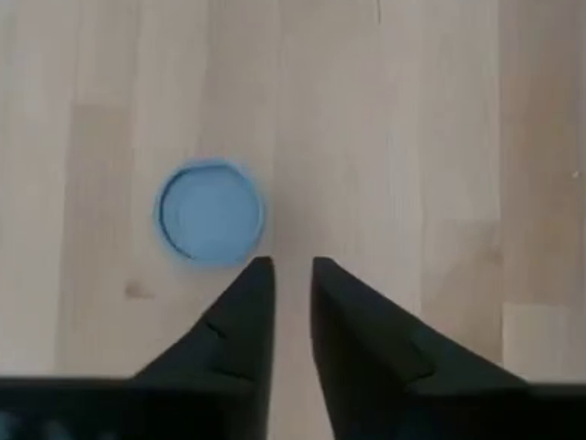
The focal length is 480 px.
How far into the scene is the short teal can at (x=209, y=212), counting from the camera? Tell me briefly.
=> About 0.289m from the camera.
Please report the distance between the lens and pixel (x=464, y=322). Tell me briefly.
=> About 0.311m from the camera.
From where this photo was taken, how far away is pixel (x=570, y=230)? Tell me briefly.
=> Estimated at 0.314m.
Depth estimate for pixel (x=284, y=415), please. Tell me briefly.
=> Its depth is about 0.309m.
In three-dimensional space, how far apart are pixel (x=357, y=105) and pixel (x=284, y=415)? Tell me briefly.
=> approx 0.202m
